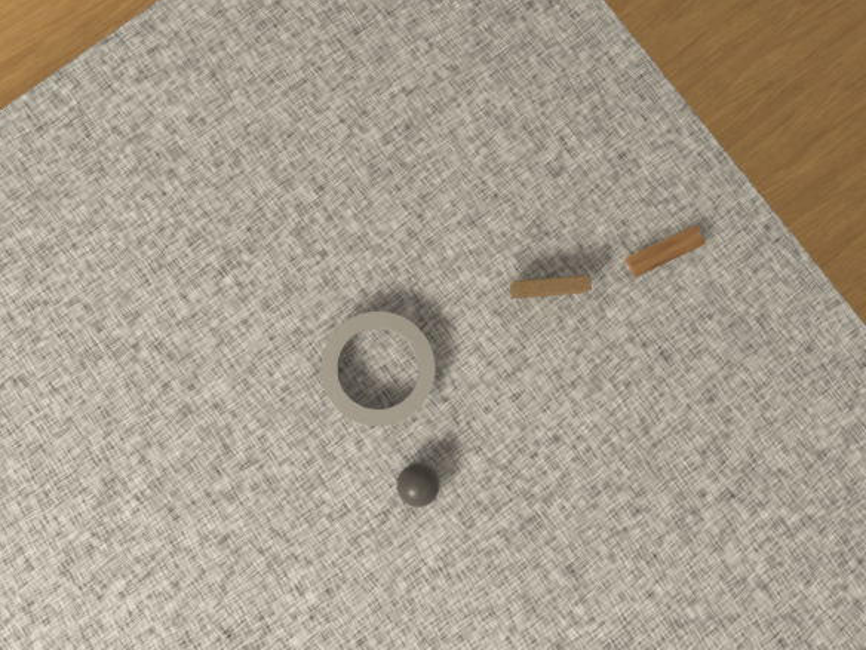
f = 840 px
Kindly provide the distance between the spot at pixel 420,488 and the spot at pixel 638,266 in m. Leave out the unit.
0.297
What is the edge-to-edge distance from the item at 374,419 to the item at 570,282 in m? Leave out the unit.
0.092
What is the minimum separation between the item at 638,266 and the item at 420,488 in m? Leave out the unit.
0.269
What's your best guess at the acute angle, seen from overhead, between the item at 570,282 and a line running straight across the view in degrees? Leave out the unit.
5
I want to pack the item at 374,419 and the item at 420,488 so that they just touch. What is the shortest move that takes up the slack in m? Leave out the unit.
0.040
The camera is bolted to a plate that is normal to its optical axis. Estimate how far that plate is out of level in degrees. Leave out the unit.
6
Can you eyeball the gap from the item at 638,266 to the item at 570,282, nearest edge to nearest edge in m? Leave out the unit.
0.047
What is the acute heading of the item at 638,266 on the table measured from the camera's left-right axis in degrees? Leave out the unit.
25
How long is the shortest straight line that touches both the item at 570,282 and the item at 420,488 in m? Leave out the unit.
0.176
